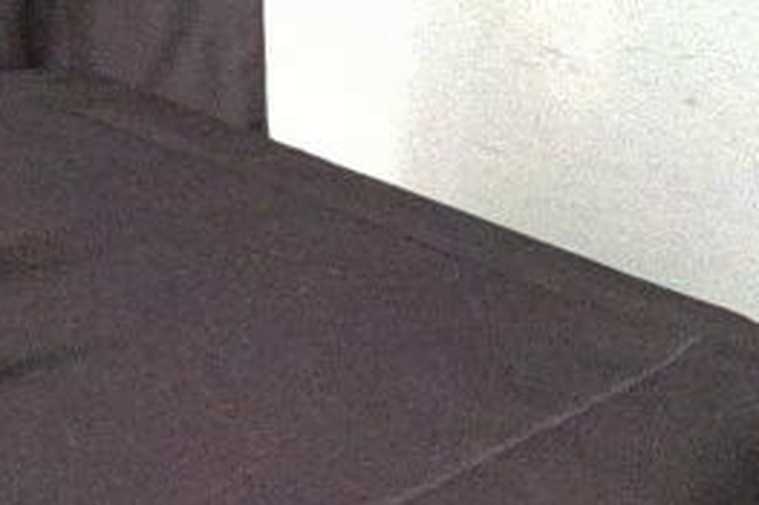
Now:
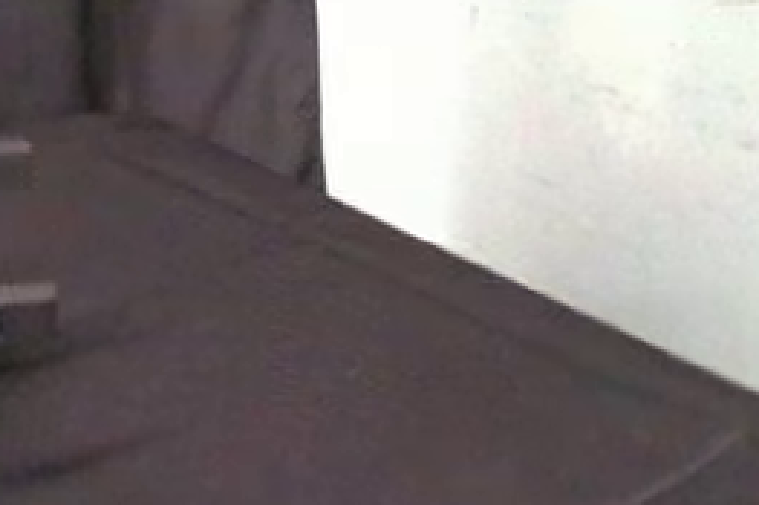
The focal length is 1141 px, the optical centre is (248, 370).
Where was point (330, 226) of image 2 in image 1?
[273, 165]
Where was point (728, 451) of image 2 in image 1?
[686, 356]
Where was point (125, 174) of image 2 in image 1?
[64, 120]
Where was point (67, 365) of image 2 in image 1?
[0, 284]
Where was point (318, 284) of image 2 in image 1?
[263, 214]
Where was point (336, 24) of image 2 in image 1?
out of view
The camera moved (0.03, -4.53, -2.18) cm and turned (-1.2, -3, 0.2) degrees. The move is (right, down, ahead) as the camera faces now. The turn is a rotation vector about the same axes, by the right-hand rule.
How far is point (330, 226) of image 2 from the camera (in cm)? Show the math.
In image 1: (273, 165)
Lens distortion: small
Corrected for the turn = (273, 165) rotated by (1.2, 3, -0.2) degrees = (332, 139)
Shift in y = 139 − 226 = -87 px
Pixels from centre = 139 − 370 = -231 px
Depth = (focal length × move down − pixels from centre × move ahead) / shift = (1141 × (-4.53) − (-231) × (-2.18)) / (-87) = (-5168.73 − 503.58) / (-87) = -5672.31 / (-87) = 65.2 cm
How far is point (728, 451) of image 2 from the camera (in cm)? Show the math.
In image 1: (686, 356)
Lens distortion: small
Corrected for the turn = (686, 356) rotated by (1.2, 3, -0.2) degrees = (756, 330)
Shift in y = 330 − 451 = -121 px
Pixels from centre = 330 − 370 = -40 px
Depth = (focal length × move down − pixels from centre × move ahead) / shift = (1141 × (-4.53) − (-40) × (-2.18)) / (-121) = (-5168.73 − 87.2) / (-121) = -5255.93 / (-121) = 43.4 cm
